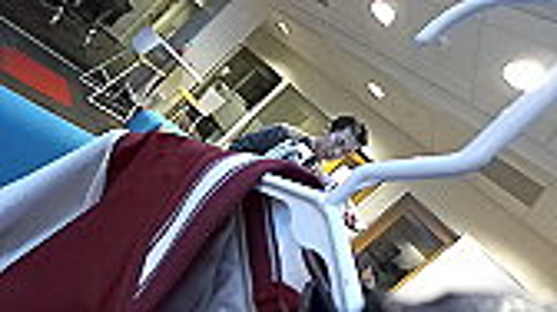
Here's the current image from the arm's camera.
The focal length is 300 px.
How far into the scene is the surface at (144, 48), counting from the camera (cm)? 311.8
